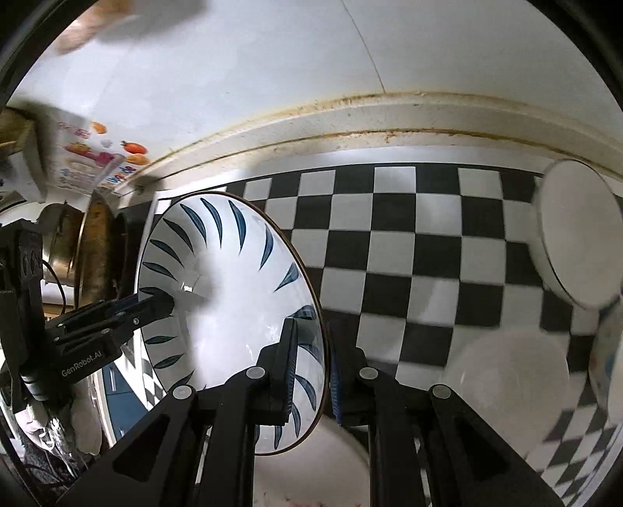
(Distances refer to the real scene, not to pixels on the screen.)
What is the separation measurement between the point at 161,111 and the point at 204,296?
246mm

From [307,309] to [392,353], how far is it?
0.339 feet

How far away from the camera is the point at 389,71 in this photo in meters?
0.140

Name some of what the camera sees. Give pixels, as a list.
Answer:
- white bowl (506, 390)

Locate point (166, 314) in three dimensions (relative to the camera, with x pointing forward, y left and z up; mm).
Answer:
(175, 122, -42)

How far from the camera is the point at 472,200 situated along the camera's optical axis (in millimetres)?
163

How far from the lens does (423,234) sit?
0.594 ft

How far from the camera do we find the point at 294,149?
0.258 meters

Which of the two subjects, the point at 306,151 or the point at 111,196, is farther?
the point at 111,196

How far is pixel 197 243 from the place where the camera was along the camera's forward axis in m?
0.157

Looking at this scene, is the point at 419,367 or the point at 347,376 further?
the point at 419,367

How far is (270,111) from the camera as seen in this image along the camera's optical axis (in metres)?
0.223

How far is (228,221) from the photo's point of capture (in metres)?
0.139

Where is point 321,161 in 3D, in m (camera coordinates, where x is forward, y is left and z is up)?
(0.237, -0.012, 0.109)

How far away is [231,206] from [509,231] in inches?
8.21

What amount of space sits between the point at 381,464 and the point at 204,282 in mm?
159

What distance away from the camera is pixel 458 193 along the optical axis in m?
0.169

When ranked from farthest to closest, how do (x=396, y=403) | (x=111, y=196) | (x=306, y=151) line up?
(x=111, y=196) > (x=306, y=151) > (x=396, y=403)
